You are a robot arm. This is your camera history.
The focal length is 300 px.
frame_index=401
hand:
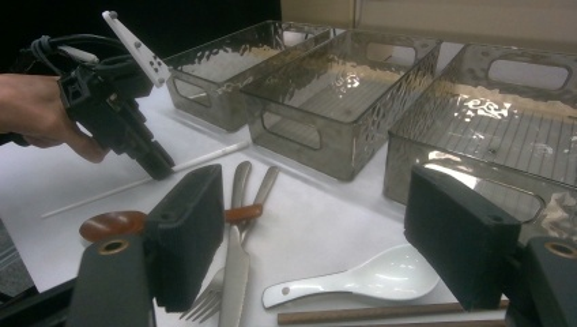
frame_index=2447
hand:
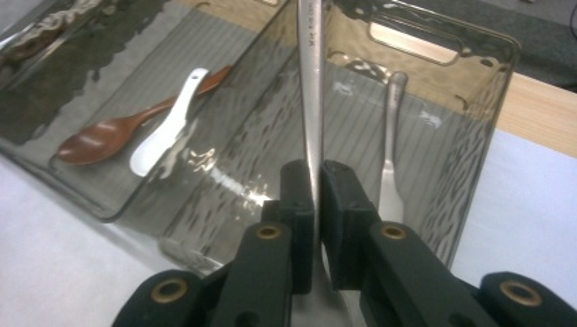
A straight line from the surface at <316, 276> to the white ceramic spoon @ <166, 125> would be 239 mm long.
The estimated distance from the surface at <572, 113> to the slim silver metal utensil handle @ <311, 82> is 334 mm.
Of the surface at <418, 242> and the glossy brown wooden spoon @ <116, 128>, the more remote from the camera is the glossy brown wooden spoon @ <116, 128>.
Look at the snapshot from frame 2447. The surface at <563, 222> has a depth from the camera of 245 mm.
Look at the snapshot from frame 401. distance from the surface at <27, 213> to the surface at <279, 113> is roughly 309 mm
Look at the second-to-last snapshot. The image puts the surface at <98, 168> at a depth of 388 mm.
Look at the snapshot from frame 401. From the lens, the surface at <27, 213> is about 335 mm away.
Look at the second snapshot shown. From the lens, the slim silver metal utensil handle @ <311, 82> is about 93 mm away.
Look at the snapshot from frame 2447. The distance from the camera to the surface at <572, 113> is 288 mm.
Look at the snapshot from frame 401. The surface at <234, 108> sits 405 mm from the camera.
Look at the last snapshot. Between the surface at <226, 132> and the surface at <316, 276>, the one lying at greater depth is the surface at <226, 132>.
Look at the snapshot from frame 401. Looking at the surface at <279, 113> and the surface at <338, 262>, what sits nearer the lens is the surface at <338, 262>.
